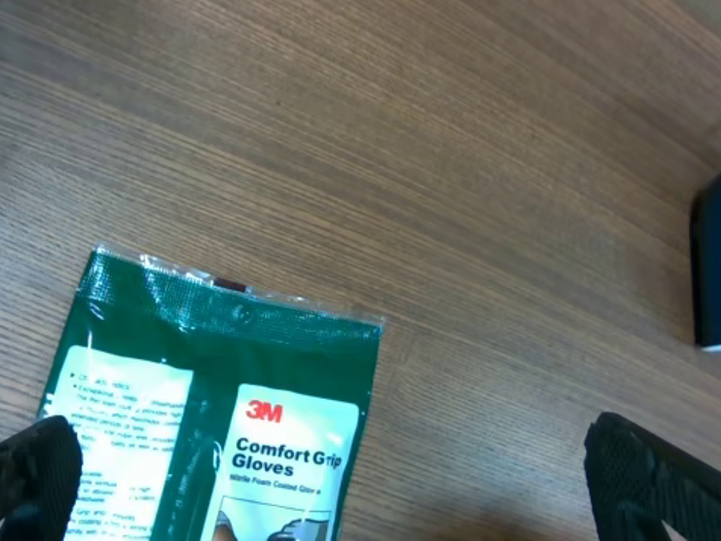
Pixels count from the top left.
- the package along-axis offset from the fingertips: 9.6 cm
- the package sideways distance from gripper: 5.4 cm left
